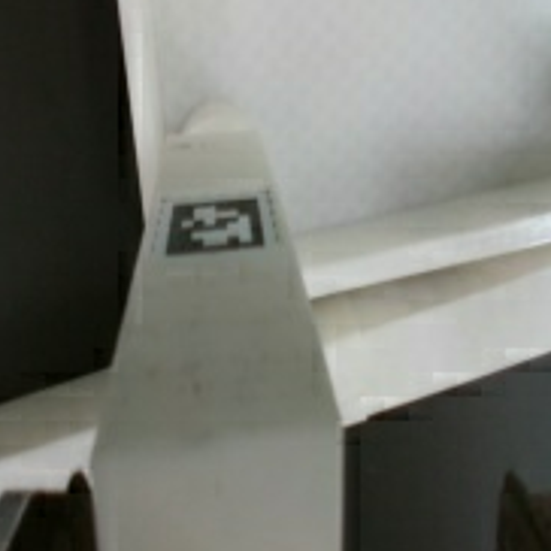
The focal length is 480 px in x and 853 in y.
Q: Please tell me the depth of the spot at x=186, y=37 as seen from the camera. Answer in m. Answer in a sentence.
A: The z-distance from the camera to the spot at x=186, y=37 is 0.179 m.
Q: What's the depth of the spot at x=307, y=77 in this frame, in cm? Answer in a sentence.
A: The spot at x=307, y=77 has a depth from the camera of 18.7 cm.
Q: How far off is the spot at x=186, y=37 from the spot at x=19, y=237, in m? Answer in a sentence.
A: As the crow flies, the spot at x=19, y=237 to the spot at x=186, y=37 is 0.080 m.
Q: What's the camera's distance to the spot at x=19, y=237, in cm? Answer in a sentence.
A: Measured from the camera, the spot at x=19, y=237 is 18.8 cm away.
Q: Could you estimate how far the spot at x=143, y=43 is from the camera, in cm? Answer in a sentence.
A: The spot at x=143, y=43 sits 16.4 cm from the camera.
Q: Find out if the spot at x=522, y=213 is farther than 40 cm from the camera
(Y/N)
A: N.
